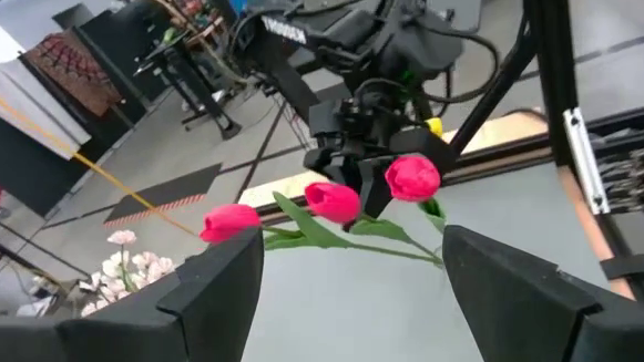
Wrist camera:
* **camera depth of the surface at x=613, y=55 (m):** 1.98
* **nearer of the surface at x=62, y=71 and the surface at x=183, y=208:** surface at x=183, y=208
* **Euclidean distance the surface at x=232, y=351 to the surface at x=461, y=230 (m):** 0.07
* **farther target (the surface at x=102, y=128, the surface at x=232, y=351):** surface at x=102, y=128
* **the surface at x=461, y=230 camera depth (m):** 0.10
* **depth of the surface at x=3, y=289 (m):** 3.46
